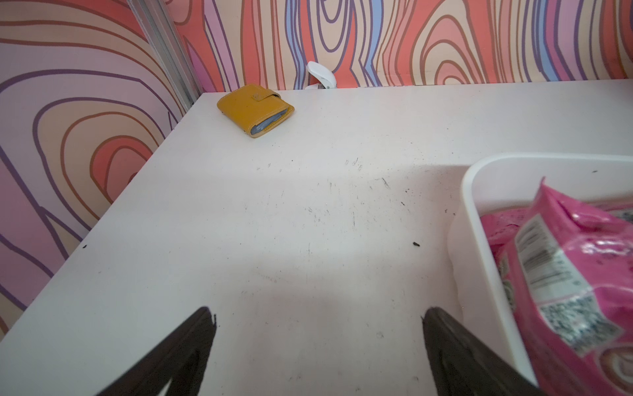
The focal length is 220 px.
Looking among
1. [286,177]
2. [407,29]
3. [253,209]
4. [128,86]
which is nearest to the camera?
[253,209]

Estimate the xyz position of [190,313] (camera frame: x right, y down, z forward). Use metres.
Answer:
(-0.099, 0.087, 0.173)

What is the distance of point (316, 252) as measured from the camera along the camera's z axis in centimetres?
19.6

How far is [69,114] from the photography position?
0.251m

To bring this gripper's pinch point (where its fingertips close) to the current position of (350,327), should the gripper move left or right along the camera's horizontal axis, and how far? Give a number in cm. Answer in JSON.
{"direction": "right", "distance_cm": 2.4}

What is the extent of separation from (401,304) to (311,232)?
0.299 feet

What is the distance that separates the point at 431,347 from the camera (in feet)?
0.296

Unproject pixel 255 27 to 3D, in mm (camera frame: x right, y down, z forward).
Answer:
(-101, -258, 364)

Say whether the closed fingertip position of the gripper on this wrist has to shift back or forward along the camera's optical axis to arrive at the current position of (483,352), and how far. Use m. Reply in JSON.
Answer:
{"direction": "back", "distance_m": 0.027}

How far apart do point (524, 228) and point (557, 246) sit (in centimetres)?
1.8

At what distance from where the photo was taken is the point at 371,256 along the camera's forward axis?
18.9 centimetres

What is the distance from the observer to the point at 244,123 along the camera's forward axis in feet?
1.016

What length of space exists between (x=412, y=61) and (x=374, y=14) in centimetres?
9.4

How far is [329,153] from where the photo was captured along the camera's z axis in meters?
0.277

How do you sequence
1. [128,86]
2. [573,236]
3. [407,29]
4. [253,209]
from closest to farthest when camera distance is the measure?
[573,236]
[253,209]
[128,86]
[407,29]

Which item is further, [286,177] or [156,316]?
[286,177]

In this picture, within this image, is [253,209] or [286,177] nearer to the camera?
[253,209]

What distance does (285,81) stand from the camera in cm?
41.3

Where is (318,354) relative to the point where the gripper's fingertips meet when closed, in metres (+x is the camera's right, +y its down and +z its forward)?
(0.001, 0.050, 0.054)

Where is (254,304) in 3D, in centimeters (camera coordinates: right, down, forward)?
(-4.9, 8.0, 17.3)

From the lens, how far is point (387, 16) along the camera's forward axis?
338mm

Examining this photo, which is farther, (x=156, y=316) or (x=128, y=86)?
(x=128, y=86)

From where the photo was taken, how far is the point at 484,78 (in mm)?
376

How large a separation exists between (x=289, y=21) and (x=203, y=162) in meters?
0.253

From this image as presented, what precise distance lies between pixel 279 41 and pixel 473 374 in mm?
438

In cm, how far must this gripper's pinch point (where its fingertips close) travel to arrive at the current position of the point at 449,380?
5.2

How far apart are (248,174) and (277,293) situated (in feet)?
0.463
